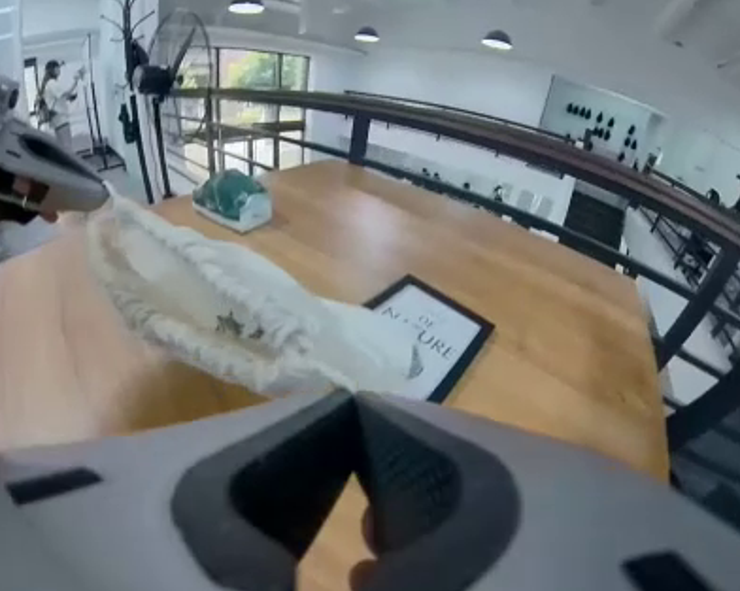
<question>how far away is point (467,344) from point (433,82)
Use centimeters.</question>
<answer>Around 729.7 centimeters.</answer>
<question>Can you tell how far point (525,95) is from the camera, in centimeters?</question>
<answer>Around 461.6 centimeters.</answer>
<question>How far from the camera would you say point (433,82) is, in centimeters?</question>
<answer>Around 547.2 centimeters.</answer>
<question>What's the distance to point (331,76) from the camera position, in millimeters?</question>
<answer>Around 6175 millimeters.</answer>
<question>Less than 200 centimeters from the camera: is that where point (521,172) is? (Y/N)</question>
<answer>N.</answer>
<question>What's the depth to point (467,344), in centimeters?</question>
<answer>Around 35.5 centimeters.</answer>
